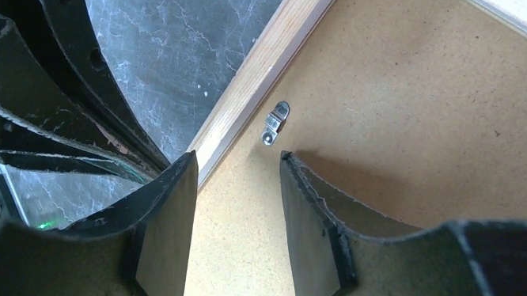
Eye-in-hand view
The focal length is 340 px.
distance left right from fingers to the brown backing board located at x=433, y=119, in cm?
6.9 centimeters to the right

